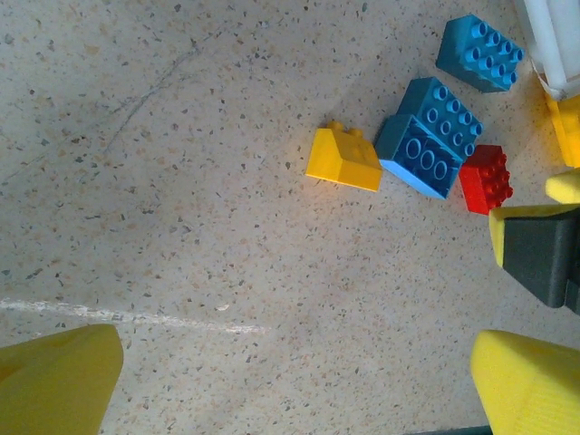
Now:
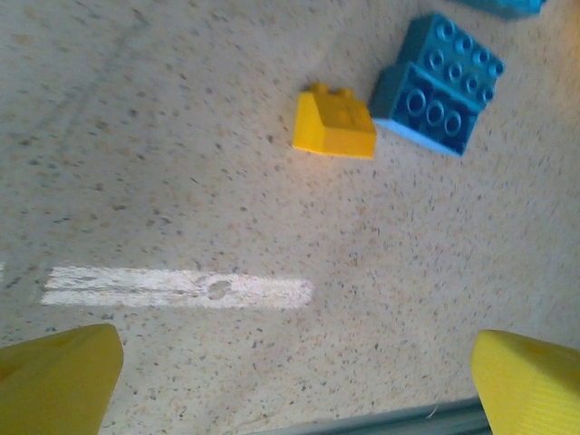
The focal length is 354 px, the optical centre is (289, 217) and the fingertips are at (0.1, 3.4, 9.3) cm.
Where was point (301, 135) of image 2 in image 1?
[315, 165]
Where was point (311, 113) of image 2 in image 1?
[328, 145]
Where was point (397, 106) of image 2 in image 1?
[398, 149]
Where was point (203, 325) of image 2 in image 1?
[205, 335]
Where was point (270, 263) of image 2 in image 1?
[273, 279]
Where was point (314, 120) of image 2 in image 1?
[331, 152]
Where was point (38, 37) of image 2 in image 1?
[106, 50]
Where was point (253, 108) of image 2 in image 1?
[277, 136]
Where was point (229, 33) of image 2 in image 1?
[266, 69]
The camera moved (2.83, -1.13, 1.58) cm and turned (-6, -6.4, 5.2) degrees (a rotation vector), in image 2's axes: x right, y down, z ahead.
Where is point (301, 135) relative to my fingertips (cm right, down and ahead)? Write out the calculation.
Same point in image 1: (315, 165)
Lens distortion: small
Corrected for the turn = (315, 165) rotated by (6, 6.4, -5.2) degrees = (349, 121)
Shift in x = 349 - 301 = 48 px
Pixels from centre = 349 - 289 = 60 px
Depth = (focal length × move right - pixels from centre × move ahead) / shift = (354 × 2.83 - 60 × 1.58) / 48 = (1001.82 - 94.8) / 48 = 907.02 / 48 = 18.9 cm
Right of the camera = (x - centre x) × depth / focal length = (301 - 289) × 18.9 / 354 = 0.6 cm
Down from the camera = (y - centre y) × depth / focal length = (135 - 217) × 18.9 / 354 = -4.4 cm
Offset = (right, down, depth) - fingertips = (0.6, -4.4, 18.9) - (0.1, 3.4, 9.3) = (0.5, -7.8, 9.6) cm
If I closed now, would that point be between the fingertips? no
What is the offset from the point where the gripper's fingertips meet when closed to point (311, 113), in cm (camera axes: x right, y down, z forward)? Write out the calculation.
Same point in image 1: (328, 145)
Lens distortion: small
Corrected for the turn = (328, 145) rotated by (6, 6.4, -5.2) degrees = (362, 98)
Shift in x = 362 - 311 = 51 px
Pixels from centre = 362 - 289 = 73 px
Depth = (focal length × move right - pixels from centre × move ahead) / shift = (354 × 2.83 - 73 × 1.58) / 51 = (1001.82 - 115.34) / 51 = 886.48 / 51 = 17.4 cm
Right of the camera = (x - centre x) × depth / focal length = (311 - 289) × 17.4 / 354 = 1.1 cm
Down from the camera = (y - centre y) × depth / focal length = (113 - 217) × 17.4 / 354 = -5.1 cm
Offset = (right, down, depth) - fingertips = (1.1, -5.1, 17.4) - (0.1, 3.4, 9.3) = (1.0, -8.5, 8.1) cm
If I closed now, would that point be between the fingertips? no
